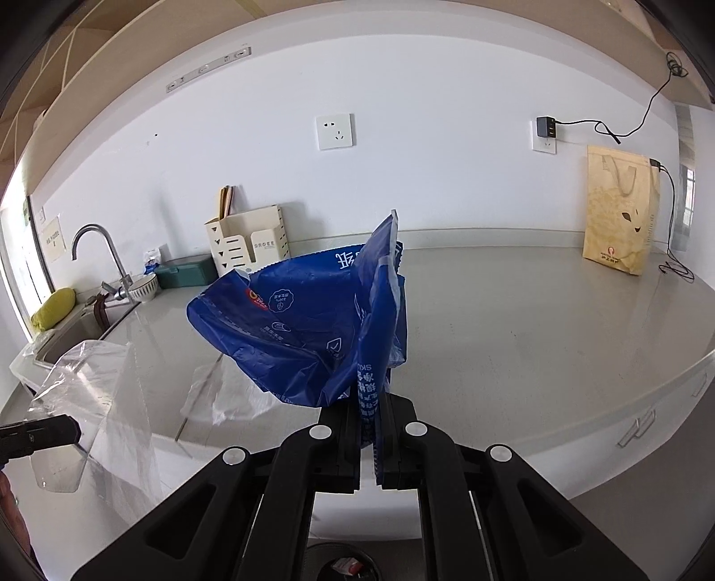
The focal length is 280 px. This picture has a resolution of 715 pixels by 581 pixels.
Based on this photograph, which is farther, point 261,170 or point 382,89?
point 261,170

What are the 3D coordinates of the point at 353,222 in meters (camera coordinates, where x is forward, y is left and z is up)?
(0.722, 0.018, 0.236)

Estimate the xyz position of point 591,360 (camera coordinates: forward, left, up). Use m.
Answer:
(0.306, -0.356, -0.079)

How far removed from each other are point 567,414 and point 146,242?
3.923ft

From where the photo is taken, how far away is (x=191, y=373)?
0.389 metres

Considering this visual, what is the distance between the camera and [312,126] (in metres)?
0.581

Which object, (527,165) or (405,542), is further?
(405,542)

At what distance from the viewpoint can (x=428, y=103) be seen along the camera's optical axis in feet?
1.761

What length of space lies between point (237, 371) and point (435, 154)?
2.181ft

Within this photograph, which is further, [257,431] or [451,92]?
[451,92]

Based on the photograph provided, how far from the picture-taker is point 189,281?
0.700 meters

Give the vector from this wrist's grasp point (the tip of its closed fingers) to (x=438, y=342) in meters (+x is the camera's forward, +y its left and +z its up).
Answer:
(0.268, -0.115, -0.013)

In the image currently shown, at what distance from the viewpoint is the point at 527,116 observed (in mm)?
516

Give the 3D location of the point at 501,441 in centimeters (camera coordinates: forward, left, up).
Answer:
(24.3, -15.1, -14.2)

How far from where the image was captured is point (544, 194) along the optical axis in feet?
2.078

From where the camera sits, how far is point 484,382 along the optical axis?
318mm

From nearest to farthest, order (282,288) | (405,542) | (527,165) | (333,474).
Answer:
(333,474), (282,288), (527,165), (405,542)

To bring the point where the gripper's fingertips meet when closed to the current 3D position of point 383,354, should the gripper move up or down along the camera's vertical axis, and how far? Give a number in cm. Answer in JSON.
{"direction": "up", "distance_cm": 2.3}

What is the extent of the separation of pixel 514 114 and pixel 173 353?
0.999 metres

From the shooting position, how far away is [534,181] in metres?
0.618

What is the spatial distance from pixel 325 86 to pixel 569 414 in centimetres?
81.7

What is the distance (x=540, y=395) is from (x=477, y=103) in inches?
27.38

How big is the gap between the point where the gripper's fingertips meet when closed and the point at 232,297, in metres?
0.079

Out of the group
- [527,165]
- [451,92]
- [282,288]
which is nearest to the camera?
[282,288]

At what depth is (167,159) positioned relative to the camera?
60.0 cm

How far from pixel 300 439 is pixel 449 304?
451mm

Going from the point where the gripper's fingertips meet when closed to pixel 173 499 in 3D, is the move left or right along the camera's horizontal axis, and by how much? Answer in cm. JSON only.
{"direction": "left", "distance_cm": 5.0}
